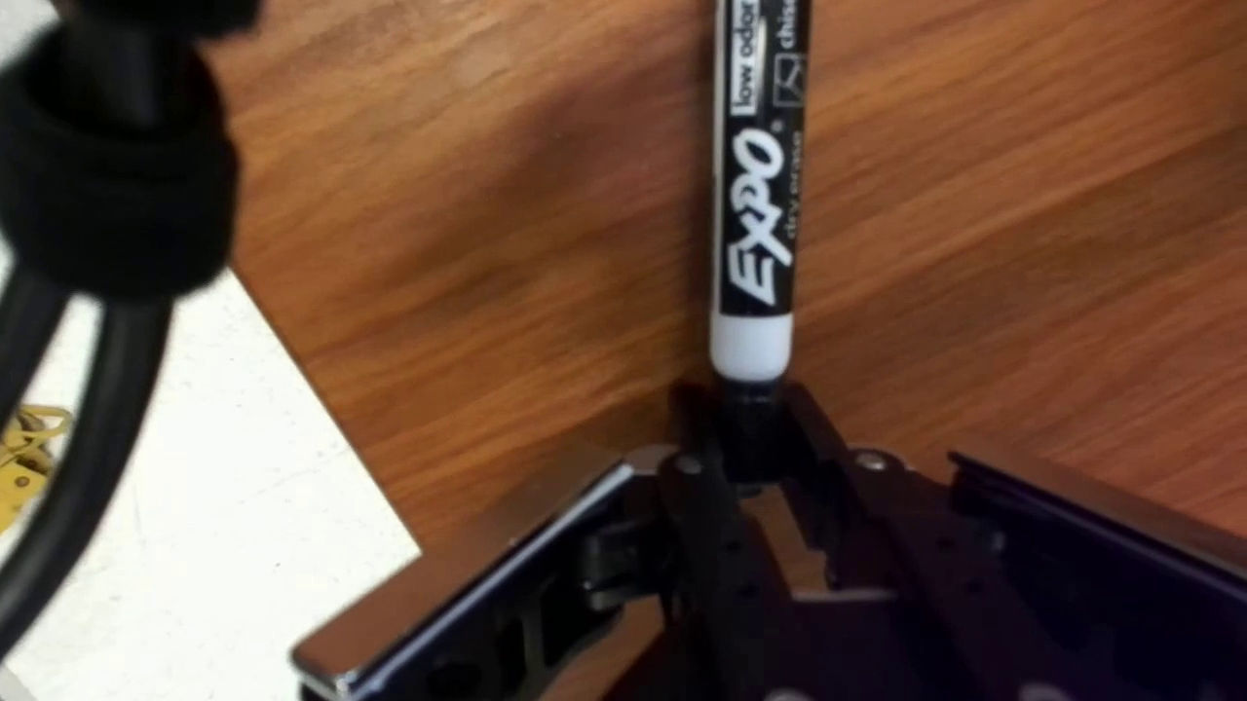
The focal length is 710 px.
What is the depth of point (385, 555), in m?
1.041
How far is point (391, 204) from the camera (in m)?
0.153
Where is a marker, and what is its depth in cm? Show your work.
Pixel: (751, 152)
Edges: (714, 198), (800, 200)
Size in the image = √((800 − 714)² + (200 − 198)²) = 86 px
Real size ≈ 1.6 cm
Distance = focal length × real size / size in the image = 710 × 1.6 / 86 = 13.2 cm
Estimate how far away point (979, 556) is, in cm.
9.3
